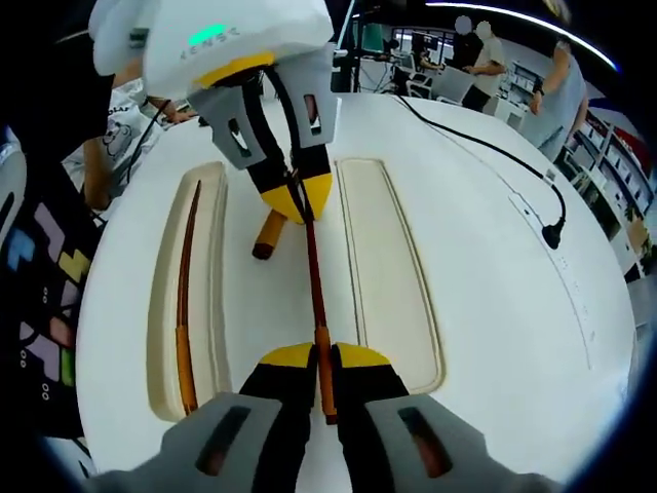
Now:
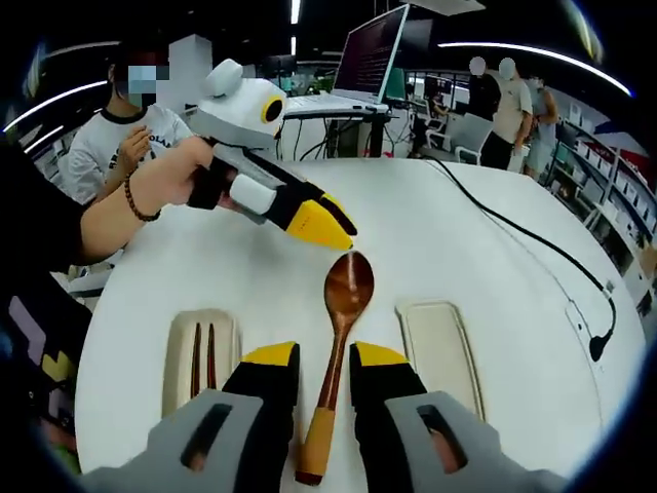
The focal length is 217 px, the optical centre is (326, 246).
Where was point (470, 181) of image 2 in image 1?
[424, 108]
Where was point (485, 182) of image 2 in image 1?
[441, 111]
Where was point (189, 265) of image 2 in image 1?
[193, 159]
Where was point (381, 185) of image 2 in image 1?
[339, 107]
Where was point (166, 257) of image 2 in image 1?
[174, 161]
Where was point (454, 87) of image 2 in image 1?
[442, 44]
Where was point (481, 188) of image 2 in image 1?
[434, 112]
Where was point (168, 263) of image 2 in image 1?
[176, 163]
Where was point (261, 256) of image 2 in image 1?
hidden
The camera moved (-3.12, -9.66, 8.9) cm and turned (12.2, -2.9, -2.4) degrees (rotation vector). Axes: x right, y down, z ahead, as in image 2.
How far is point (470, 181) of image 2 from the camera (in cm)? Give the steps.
Match in image 1: (424, 108)
Lens distortion: too large to triangulate
Depth by eye ≈ 38.0 cm
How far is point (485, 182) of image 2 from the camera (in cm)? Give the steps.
Match in image 1: (441, 111)
Lens distortion: too large to triangulate
Depth by eye ≈ 39.1 cm
